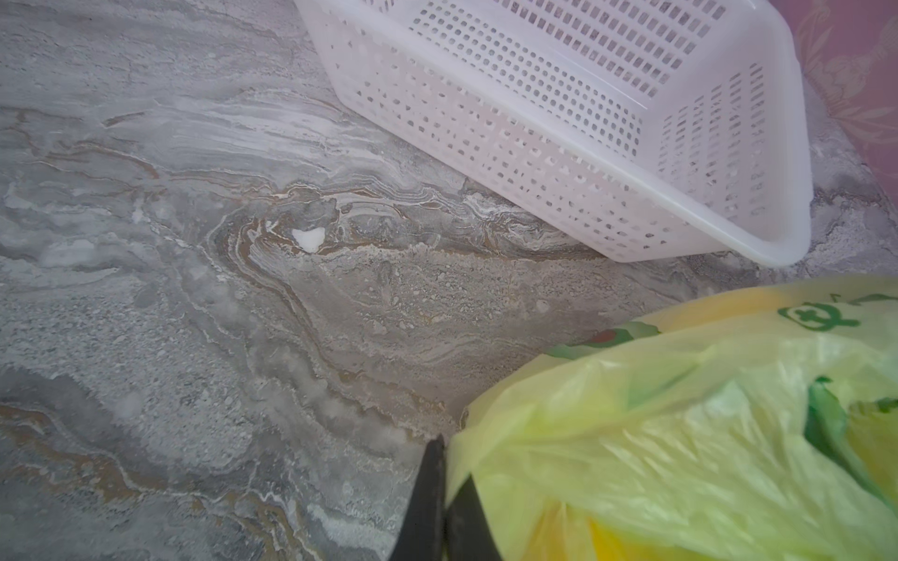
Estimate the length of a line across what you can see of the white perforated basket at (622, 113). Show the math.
Actual size: about 28.7 cm
Edges: (394, 133), (806, 133)
Apparent size = 806 - 394 = 412 px
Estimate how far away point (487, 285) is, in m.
0.239
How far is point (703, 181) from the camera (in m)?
0.247
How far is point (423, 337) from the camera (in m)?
0.215
